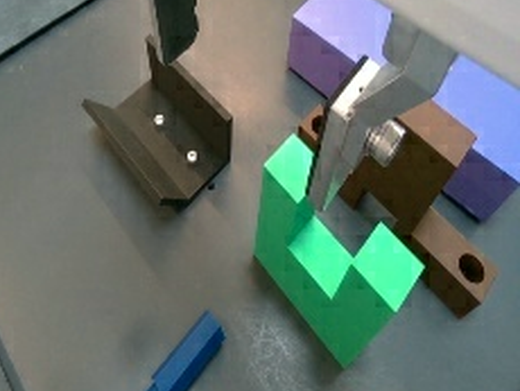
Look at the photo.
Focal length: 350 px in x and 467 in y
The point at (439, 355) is 0.0 centimetres above the work surface.
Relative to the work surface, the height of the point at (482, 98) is 5.4 centimetres.
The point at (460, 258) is 2.7 centimetres above the work surface.
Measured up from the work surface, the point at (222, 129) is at 3.6 centimetres.
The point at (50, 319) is 0.0 centimetres above the work surface.
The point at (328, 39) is 5.3 centimetres above the work surface.
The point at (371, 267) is 9.9 centimetres above the work surface.
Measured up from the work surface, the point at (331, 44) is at 5.3 centimetres.
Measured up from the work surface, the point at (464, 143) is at 9.9 centimetres.
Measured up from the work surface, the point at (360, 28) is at 5.4 centimetres.
